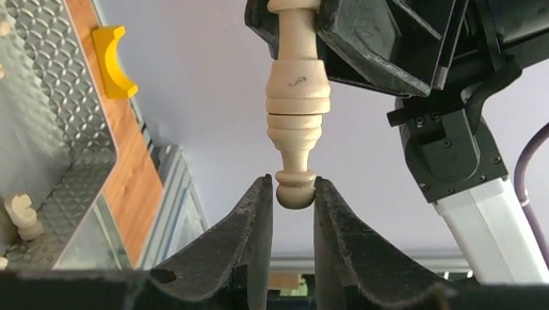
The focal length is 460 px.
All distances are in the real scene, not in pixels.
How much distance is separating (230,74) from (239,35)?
0.205ft

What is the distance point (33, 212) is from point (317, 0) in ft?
1.041

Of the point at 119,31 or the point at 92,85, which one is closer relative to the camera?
the point at 92,85

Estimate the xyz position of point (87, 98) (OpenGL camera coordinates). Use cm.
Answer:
(-15.8, 4.8, -39.6)

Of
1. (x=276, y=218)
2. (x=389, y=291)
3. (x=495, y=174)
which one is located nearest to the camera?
(x=389, y=291)

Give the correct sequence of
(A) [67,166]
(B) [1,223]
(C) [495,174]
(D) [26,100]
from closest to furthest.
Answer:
(C) [495,174], (B) [1,223], (D) [26,100], (A) [67,166]

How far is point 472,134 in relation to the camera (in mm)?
288

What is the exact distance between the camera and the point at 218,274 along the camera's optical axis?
75mm

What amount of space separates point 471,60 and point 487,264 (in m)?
0.177

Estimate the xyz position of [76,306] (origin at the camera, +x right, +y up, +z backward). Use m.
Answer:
(-0.014, -0.011, -0.034)

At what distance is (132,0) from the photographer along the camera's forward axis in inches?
22.40

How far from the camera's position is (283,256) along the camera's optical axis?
0.890m

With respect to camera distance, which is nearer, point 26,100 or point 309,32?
point 309,32

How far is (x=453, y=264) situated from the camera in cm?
82.1

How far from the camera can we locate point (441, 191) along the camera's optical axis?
1.042 feet

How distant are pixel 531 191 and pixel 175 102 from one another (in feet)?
1.890

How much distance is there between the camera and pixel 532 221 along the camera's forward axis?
1.150 feet

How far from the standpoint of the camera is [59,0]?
346 mm

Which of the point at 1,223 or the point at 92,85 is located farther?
the point at 92,85

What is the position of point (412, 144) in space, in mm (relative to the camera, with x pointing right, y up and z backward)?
(91, 7, -302)

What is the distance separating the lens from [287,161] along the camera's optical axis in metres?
0.128

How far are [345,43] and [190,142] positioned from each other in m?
0.623

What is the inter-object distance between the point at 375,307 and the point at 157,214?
0.619 meters
